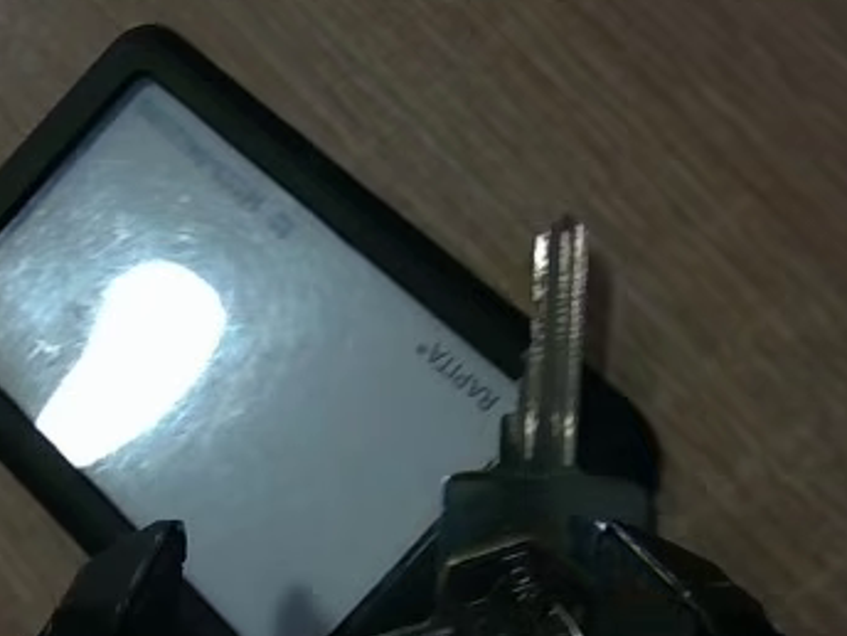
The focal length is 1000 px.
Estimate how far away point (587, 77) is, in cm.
14.2
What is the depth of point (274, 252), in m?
0.148
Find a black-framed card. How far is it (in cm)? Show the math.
Position in the image: (141, 375)
Opposite edges: (78, 540), (381, 202)
Size in pixels = sqrt((381 - 78)**2 + (540 - 202)**2) = 454 px
Actual size ~ 6.7 cm
Distance from the camera = focal length * actual size / size in pixels = 1000 * 6.7 / 454 = 14.8 cm
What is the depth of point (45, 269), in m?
0.158
